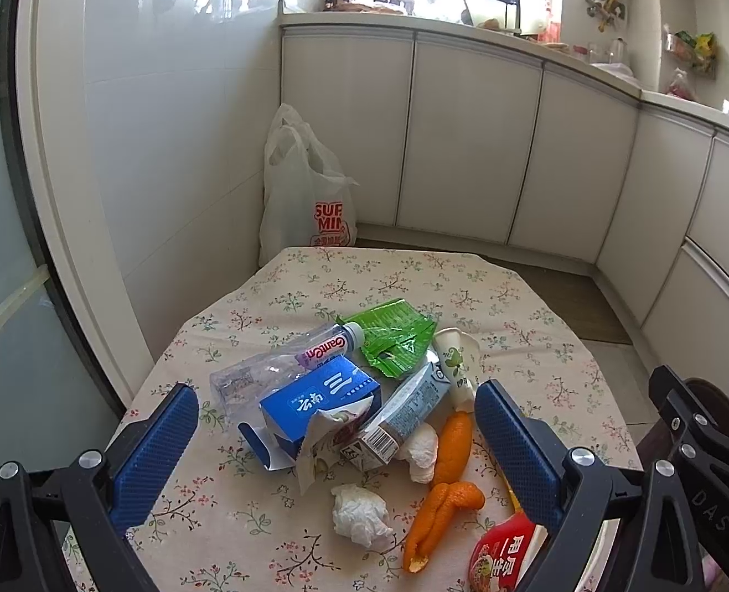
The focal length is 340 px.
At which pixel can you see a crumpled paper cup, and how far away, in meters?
(457,362), 0.339 meters

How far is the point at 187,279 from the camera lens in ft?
2.05

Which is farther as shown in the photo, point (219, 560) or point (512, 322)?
point (512, 322)

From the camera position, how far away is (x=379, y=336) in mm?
426

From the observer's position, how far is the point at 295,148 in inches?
31.86

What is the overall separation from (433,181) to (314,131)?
0.41m

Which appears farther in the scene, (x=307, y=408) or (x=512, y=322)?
(x=512, y=322)

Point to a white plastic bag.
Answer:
(308, 197)

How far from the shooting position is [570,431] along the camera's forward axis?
332 mm

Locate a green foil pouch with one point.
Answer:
[391, 338]

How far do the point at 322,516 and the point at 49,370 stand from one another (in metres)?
0.29

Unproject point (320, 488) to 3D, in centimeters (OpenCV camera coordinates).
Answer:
(-3.7, 17.5, 27.2)

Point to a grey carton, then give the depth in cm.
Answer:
(398, 415), 28.6 cm

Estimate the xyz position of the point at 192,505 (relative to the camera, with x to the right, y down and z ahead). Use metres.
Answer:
(-0.149, 0.190, 0.235)

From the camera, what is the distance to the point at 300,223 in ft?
2.99

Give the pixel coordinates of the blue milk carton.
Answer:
(319, 407)

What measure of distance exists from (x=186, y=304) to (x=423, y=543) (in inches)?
24.12

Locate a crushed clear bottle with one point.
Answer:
[282,362]

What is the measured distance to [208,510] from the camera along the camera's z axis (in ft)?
0.77

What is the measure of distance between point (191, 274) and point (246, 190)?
0.30 metres

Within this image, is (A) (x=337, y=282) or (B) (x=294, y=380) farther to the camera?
(A) (x=337, y=282)

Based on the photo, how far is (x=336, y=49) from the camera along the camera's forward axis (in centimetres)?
81.0

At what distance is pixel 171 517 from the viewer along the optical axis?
21.9 cm
